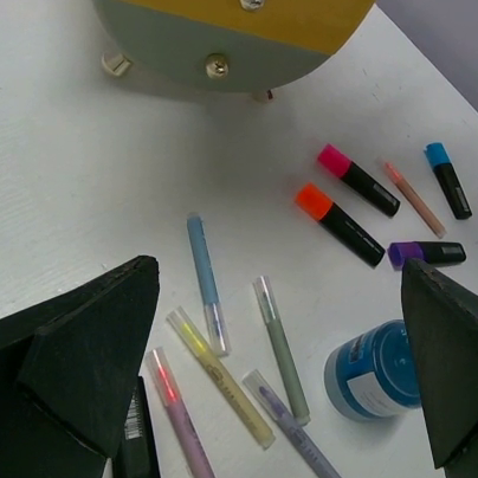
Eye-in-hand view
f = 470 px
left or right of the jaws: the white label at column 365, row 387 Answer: Horizontally, the white label at column 365, row 387 is offset from the gripper to the right.
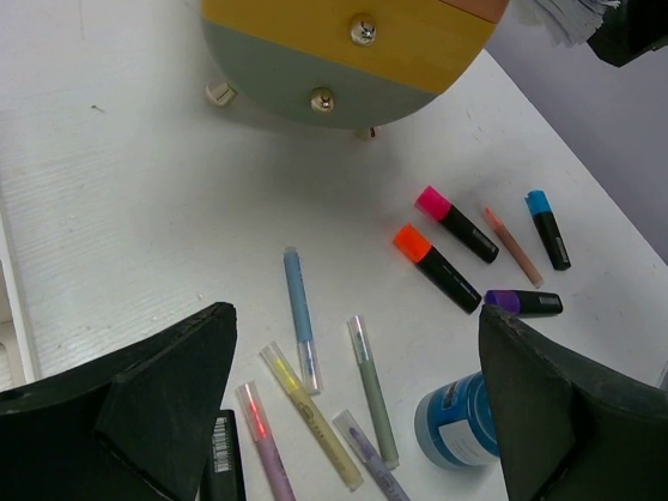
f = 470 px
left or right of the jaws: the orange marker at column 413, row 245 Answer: Horizontally, the orange marker at column 413, row 245 is offset from the gripper to the right.
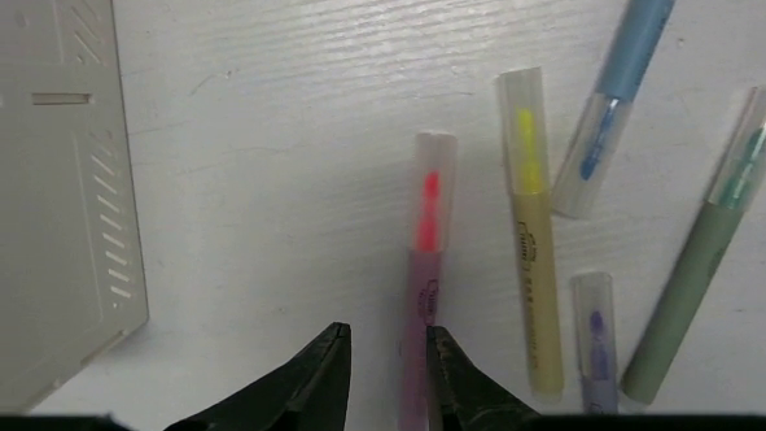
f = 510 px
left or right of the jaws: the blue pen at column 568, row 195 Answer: Horizontally, the blue pen at column 568, row 195 is offset from the gripper to the right.
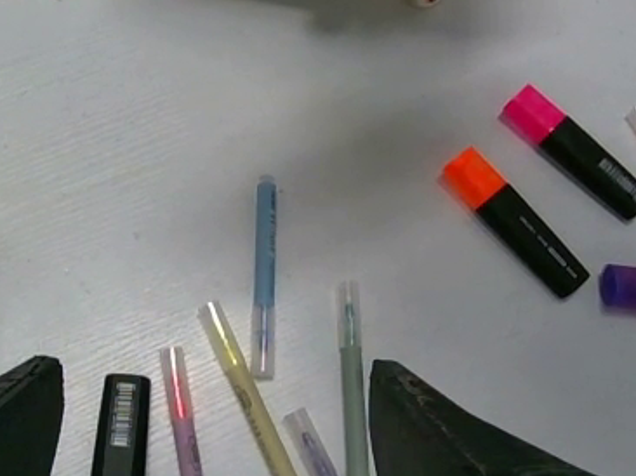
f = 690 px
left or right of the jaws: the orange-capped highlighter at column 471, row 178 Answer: Horizontally, the orange-capped highlighter at column 471, row 178 is offset from the gripper to the right.
